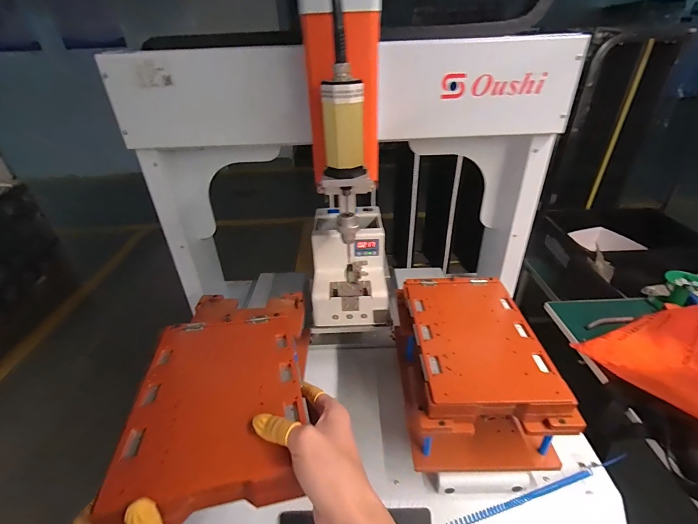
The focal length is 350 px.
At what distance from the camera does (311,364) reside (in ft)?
2.074

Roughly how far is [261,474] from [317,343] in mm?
427

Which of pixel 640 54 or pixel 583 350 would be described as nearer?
pixel 583 350

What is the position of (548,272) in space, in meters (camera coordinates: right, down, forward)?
(0.788, 0.042, 1.373)

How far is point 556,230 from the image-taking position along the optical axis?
1.362 metres

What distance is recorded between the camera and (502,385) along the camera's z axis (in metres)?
0.418

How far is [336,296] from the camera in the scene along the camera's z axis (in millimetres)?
590

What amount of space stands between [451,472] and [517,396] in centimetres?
15.2

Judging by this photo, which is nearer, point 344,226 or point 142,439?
point 142,439

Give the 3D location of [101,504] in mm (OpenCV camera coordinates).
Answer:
(-187, 182, 262)

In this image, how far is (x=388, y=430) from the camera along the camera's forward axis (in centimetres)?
56.3

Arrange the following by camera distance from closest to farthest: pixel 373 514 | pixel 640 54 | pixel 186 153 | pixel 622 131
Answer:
pixel 373 514 < pixel 186 153 < pixel 640 54 < pixel 622 131

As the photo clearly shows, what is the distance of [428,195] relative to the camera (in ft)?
5.855

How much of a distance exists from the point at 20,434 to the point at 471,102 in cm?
186.5

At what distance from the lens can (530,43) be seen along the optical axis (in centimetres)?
49.6

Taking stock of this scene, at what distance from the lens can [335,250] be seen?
631mm

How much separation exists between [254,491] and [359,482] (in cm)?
8.9

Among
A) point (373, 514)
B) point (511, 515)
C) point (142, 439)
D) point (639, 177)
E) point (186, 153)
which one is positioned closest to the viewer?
point (373, 514)

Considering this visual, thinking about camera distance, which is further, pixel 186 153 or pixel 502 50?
pixel 186 153

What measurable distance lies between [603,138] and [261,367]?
1.706 m

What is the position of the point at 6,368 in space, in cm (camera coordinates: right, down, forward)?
(-139.2, 43.4, 141.2)

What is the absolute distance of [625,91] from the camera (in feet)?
4.427

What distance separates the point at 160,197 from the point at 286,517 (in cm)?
55.3
